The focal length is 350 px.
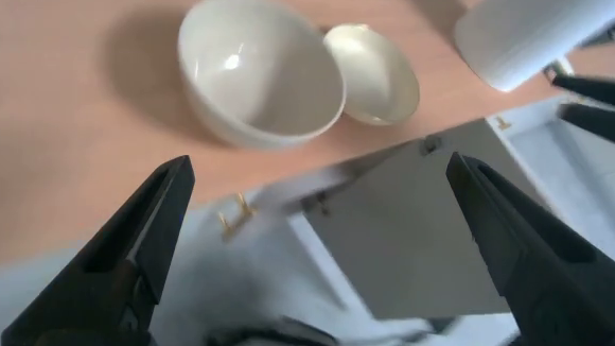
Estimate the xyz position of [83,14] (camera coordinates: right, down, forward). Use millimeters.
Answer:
(-190, -134, 287)

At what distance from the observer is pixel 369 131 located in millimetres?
382

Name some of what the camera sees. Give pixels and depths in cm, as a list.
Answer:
- white container [532, 33]: 50.6 cm

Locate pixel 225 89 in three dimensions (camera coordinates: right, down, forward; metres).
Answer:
(-0.076, -0.076, 0.317)

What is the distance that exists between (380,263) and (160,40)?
0.79 m

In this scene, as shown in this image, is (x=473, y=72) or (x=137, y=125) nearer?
(x=137, y=125)

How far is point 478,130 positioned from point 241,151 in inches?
18.14

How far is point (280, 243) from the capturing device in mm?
1109

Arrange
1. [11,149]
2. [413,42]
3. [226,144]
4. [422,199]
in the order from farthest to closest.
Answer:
1. [422,199]
2. [413,42]
3. [226,144]
4. [11,149]

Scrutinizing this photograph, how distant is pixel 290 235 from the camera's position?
113.4cm

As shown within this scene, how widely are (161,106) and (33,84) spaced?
0.09m

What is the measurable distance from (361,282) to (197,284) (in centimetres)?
47.0

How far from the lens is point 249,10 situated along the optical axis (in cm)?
30.8

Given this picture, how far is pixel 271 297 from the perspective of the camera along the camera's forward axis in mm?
1036

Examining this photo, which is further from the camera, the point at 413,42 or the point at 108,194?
the point at 413,42

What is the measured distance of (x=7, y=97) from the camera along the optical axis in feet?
0.75

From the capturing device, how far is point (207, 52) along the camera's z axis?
303mm

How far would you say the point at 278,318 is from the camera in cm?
102.3
